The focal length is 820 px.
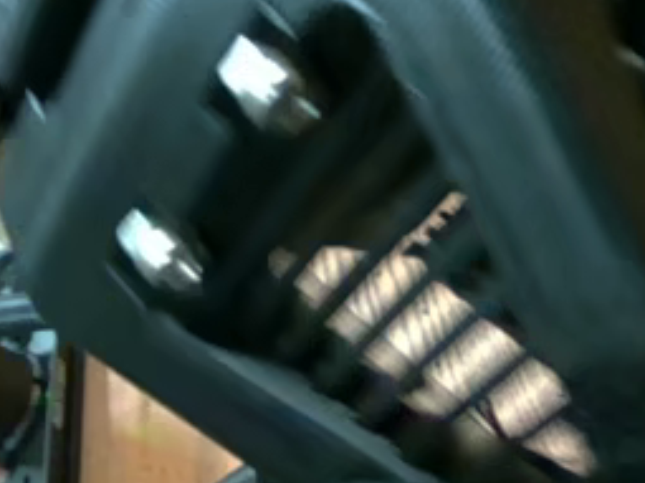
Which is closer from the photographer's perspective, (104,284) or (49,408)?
(104,284)

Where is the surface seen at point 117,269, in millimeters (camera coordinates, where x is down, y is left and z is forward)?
(3, 20, 80)

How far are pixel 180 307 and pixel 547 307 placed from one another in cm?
3.7

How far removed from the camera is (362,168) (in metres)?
0.069

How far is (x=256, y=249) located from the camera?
0.077 meters

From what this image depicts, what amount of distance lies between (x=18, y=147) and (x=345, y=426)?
0.046 m

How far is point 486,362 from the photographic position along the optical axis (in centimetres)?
6.8

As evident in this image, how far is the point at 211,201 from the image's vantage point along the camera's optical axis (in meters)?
0.074

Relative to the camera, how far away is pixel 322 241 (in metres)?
0.073

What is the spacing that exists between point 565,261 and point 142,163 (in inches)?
1.52

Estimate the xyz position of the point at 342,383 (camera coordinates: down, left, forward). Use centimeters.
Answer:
(1.3, -0.2, 7.6)

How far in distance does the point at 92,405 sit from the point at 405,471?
0.438 metres

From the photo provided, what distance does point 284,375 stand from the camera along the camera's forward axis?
77mm

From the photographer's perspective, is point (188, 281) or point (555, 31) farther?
point (188, 281)

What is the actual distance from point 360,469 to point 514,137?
0.034 meters

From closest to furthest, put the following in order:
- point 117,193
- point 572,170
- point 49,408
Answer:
point 572,170 → point 117,193 → point 49,408

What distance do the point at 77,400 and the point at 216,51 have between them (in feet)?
1.469

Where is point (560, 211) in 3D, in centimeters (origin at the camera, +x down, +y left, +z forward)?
(-0.2, -1.6, 5.6)

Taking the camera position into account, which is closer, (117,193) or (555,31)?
(555,31)

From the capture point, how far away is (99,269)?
0.267ft

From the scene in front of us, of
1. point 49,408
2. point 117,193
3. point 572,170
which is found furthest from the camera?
point 49,408

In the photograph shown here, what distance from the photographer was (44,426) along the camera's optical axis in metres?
0.450

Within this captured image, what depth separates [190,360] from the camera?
0.079 metres
